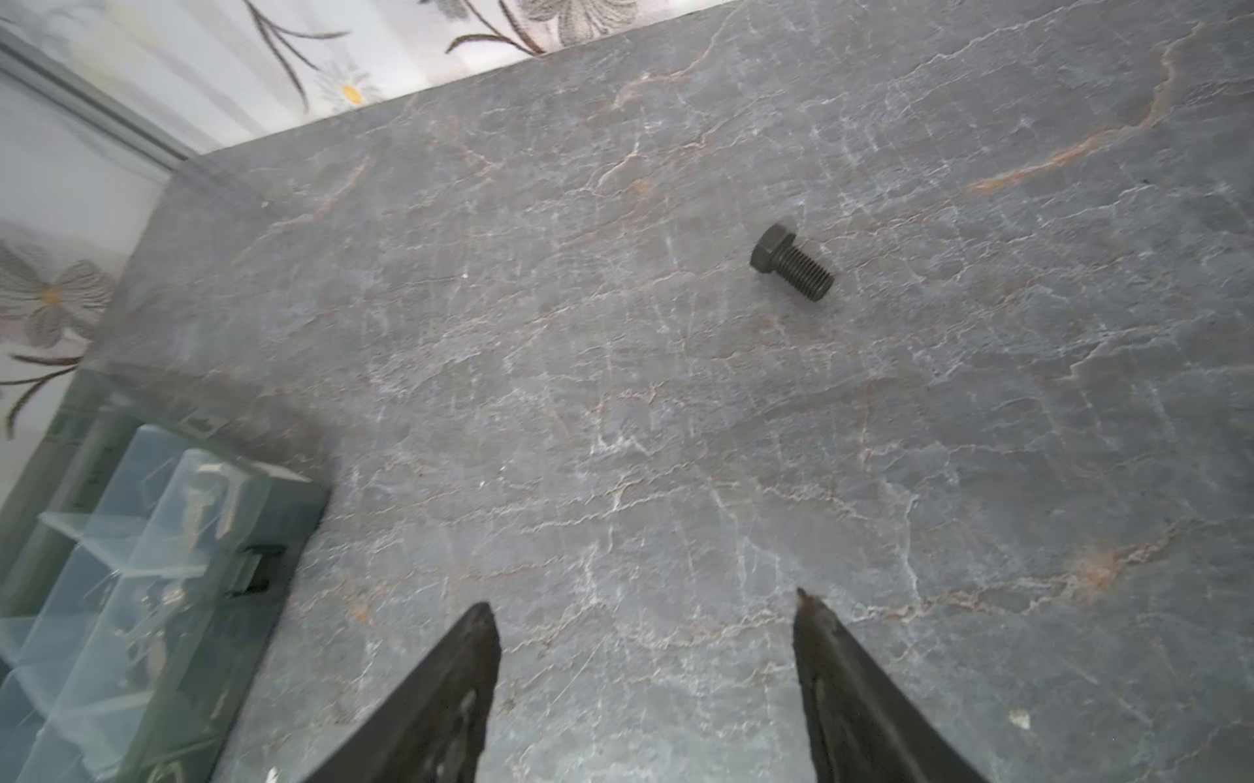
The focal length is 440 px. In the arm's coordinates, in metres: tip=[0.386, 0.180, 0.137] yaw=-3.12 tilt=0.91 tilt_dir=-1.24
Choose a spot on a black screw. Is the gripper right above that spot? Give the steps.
Black screw: at (777, 256)
Going straight down, the gripper lands at: (736, 595)
Offset right in the picture ≈ 0.037 m
Offset up in the picture ≈ 0.149 m
Picture right, in the arm's axes = (cos(yaw), sin(yaw)) = (cos(-3.12), sin(-3.12)) = (-1.000, -0.022)
Picture up, in the arm's axes = (-sin(yaw), cos(yaw)) = (0.022, -1.000)
Move = offset right × picture right + offset up × picture up = 0.037 × (-1.000, -0.022) + 0.149 × (0.022, -1.000) = (-0.034, -0.150) m
Goal = tip + move = (0.386, 0.180) + (-0.034, -0.150) = (0.352, 0.030) m
Length of the move = √((-0.034)² + (-0.150)²) = 0.154 m
Lined up (within 0.02 m)? 0.154 ≥ 0.02, so no
